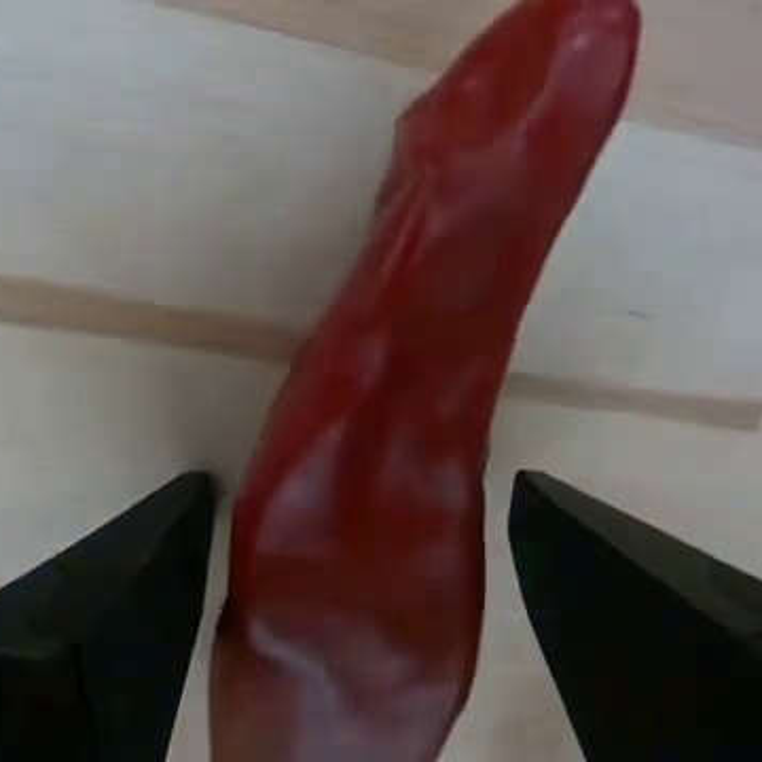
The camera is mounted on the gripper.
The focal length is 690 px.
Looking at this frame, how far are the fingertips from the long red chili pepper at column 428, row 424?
Estimated at 1.1 inches.
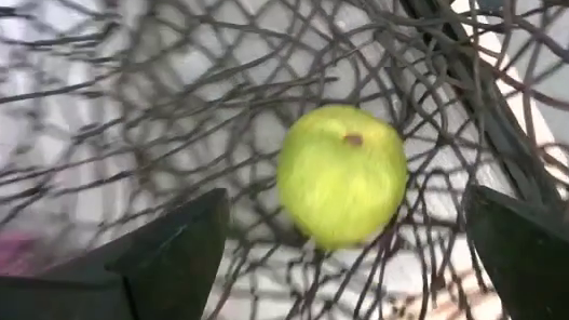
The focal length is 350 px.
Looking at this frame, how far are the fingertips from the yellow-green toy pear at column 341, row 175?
Estimated at 2.9 inches.
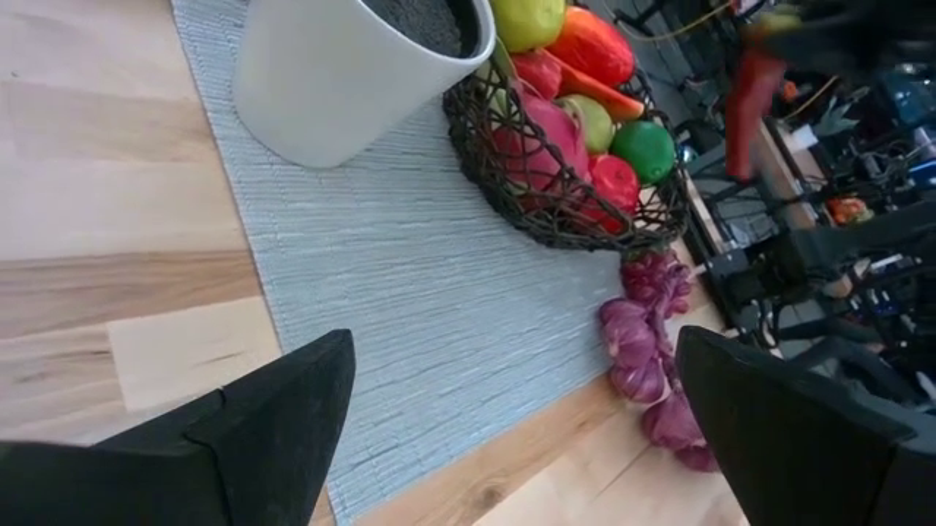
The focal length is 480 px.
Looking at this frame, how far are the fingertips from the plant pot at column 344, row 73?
Estimated at 7.7 inches.
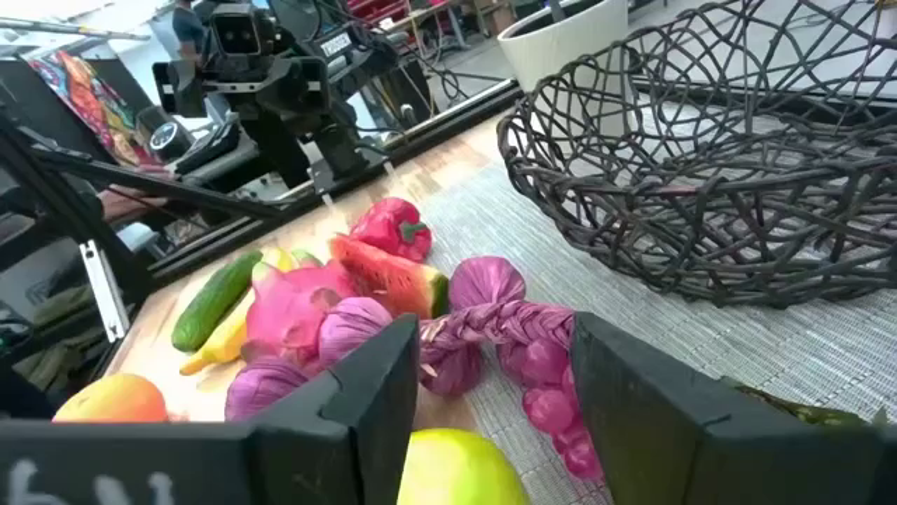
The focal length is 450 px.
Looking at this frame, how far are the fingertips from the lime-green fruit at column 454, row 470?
Estimated at 3.3 inches.
